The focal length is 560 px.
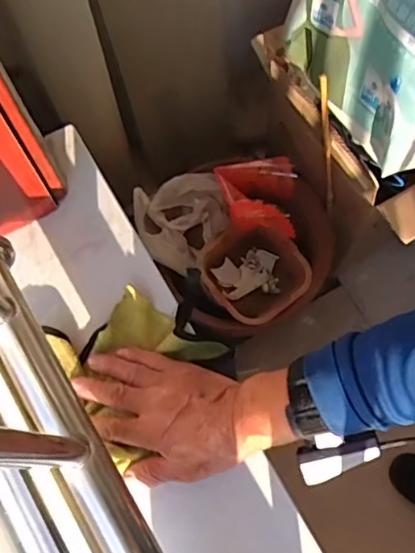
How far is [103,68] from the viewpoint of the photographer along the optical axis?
989 millimetres

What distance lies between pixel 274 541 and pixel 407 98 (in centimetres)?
59.9

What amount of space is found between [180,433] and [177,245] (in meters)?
0.672

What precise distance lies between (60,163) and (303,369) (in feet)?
1.112

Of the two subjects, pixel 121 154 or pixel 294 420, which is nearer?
pixel 294 420

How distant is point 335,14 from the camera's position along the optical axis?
0.833 meters

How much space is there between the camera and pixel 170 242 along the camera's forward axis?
109.7 cm

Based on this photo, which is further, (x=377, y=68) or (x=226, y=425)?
(x=377, y=68)

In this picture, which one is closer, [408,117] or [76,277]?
[76,277]

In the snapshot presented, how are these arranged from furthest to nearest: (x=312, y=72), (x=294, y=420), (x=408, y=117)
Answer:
(x=312, y=72) > (x=408, y=117) > (x=294, y=420)

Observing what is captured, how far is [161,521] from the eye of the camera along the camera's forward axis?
1.590 ft

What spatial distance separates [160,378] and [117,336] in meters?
0.067

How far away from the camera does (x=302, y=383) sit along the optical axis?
1.389 feet

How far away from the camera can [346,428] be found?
420mm

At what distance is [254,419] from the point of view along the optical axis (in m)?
0.447

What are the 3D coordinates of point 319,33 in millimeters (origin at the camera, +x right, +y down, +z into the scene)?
(176, -376, 887)

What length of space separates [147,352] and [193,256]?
1.997 ft

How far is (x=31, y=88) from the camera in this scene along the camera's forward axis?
3.408 feet

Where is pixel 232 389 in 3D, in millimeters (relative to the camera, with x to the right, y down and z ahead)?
(22, 98, 473)

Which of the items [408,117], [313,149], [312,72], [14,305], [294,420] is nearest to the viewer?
[294,420]

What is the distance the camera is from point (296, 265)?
3.518ft

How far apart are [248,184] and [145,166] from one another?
0.273 meters

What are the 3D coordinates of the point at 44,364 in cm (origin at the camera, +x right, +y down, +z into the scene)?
(-13.2, 7.3, 46.2)
